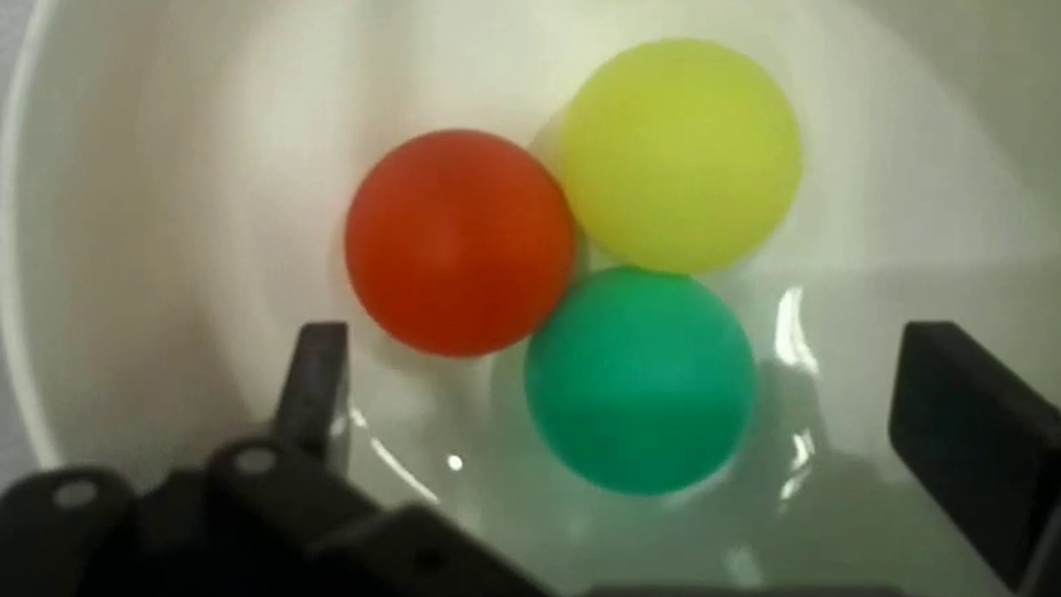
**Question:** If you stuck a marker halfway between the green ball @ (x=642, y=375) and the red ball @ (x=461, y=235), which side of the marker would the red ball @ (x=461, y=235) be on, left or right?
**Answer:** left

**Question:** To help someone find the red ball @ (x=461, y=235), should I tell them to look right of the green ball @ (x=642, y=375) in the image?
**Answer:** no

